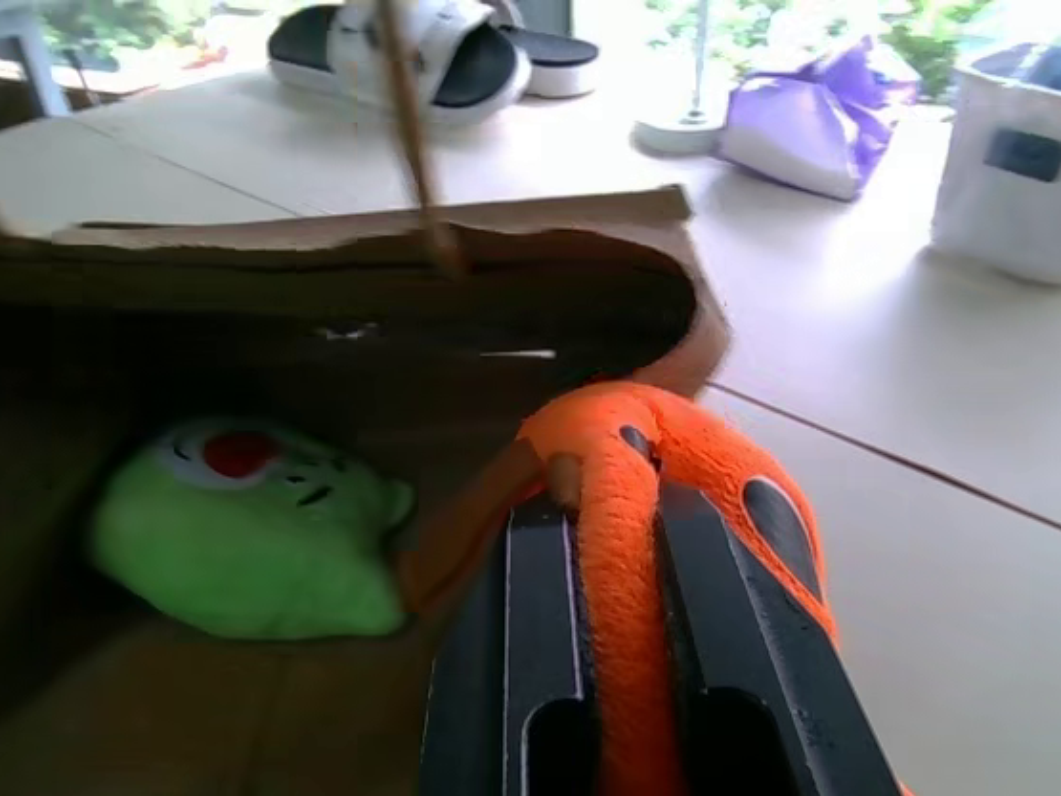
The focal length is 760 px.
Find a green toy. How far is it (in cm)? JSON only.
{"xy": [243, 529], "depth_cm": 20.8}
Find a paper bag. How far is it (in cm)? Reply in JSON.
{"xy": [46, 726], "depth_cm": 19.0}
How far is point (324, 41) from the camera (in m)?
0.606
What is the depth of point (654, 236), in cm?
14.5
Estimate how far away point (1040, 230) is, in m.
0.356
